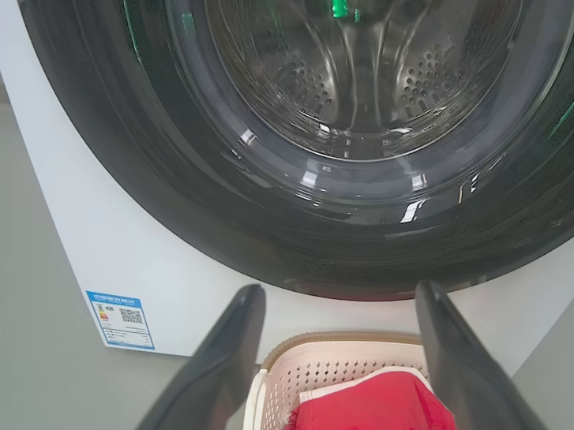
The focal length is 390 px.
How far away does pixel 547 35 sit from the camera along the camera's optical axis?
0.859ft

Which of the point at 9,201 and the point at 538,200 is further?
the point at 9,201

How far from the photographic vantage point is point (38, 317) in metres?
0.583

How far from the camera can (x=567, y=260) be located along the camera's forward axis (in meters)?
0.345

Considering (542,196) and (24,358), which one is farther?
(24,358)

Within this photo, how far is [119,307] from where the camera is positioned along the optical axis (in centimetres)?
47.4

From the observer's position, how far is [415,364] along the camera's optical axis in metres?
0.460

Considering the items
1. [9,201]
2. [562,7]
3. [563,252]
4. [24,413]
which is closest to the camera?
[562,7]

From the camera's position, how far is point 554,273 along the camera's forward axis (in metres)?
0.358

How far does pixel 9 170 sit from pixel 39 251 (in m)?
0.264

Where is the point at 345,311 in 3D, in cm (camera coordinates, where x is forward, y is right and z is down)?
(46.0, 7.0, 11.7)

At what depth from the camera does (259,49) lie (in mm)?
327

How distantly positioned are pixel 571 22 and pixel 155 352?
560 mm

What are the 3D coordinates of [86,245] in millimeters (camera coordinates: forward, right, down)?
(423, -205, 32)

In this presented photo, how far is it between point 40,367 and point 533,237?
601 mm

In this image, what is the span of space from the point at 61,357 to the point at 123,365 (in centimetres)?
8.1

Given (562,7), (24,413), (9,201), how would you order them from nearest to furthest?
(562,7), (24,413), (9,201)

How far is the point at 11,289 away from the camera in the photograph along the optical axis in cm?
61.9

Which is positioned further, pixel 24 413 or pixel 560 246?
pixel 24 413

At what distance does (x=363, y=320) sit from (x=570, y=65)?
33.7 centimetres

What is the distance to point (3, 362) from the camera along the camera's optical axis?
525 millimetres

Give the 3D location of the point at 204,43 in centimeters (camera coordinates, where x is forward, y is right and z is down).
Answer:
(30.8, -6.2, -13.1)

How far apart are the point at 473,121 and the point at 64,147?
35.6 centimetres
